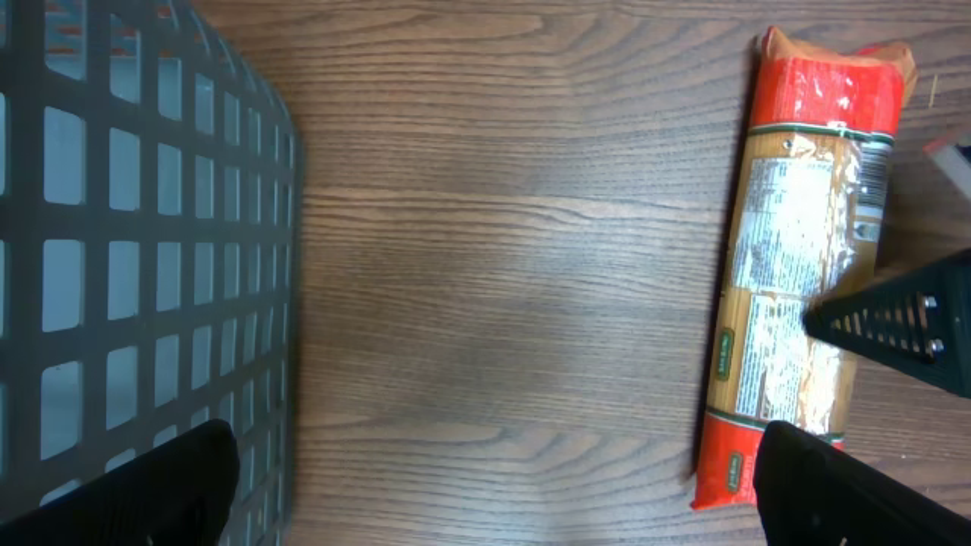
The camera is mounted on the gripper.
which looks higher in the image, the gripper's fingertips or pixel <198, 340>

In the image, pixel <198, 340> appears higher than the gripper's fingertips.

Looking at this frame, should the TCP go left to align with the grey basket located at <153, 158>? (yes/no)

Yes

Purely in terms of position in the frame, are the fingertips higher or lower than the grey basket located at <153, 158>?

The fingertips are lower in the frame.

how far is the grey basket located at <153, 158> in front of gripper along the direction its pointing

4.8 inches or so.

